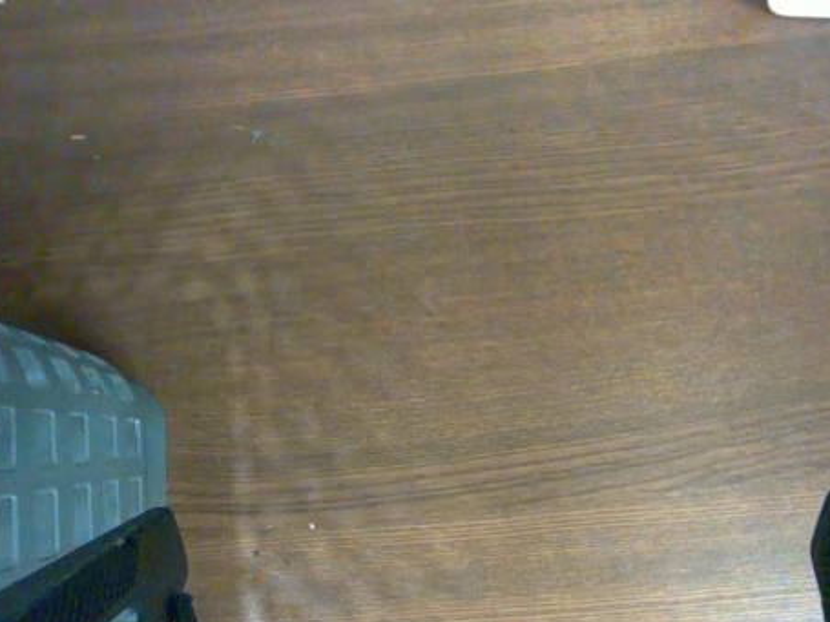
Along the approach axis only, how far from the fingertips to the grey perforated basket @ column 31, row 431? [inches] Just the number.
5.0
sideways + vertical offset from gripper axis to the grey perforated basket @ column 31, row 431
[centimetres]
18.5 left and 7.1 down
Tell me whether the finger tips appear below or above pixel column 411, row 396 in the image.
below
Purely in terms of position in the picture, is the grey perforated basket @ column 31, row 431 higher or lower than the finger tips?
higher
